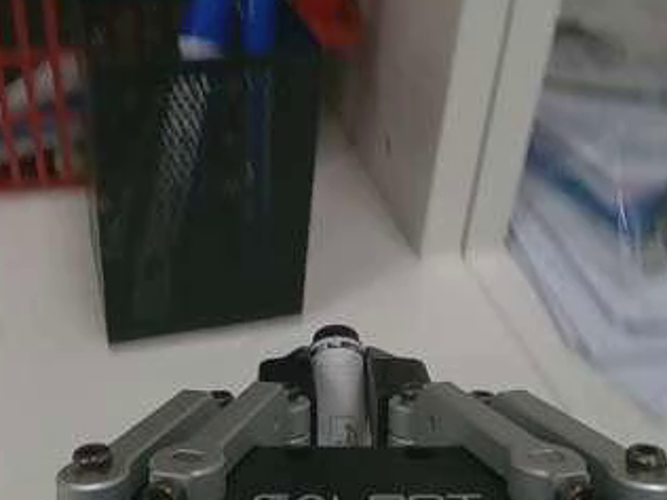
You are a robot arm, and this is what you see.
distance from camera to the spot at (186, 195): 26.4 cm
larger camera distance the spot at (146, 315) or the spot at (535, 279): The spot at (535, 279)
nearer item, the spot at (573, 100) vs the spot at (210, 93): The spot at (210, 93)
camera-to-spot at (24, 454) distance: 25.3 cm
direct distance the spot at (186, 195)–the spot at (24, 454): 9.3 cm
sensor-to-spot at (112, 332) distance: 28.7 cm
